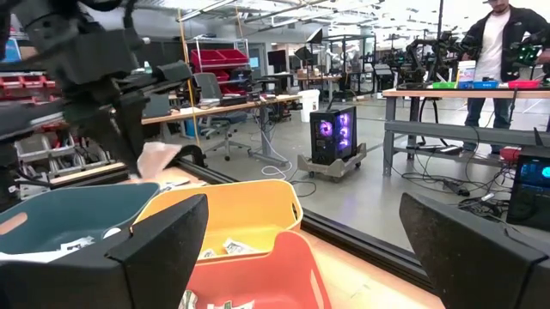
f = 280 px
Looking at the image, does the white packet at (159, 153) sit to the right of the end effector?
no

How far must I translate sideways so my jaws align with the yellow bin at (254, 209)? A rough figure will do.
left by 5 cm

Distance the end effector must still advance to come level with the white packet at (159, 153)? A rough figure will do.
about 18 cm

Up or down in the image to point at the yellow bin at (254, 209)?
down

How far forward along the gripper's pointing direction does the yellow bin at (254, 209) sit relative to the gripper's fingertips? A rough figure will do.
about 29 cm

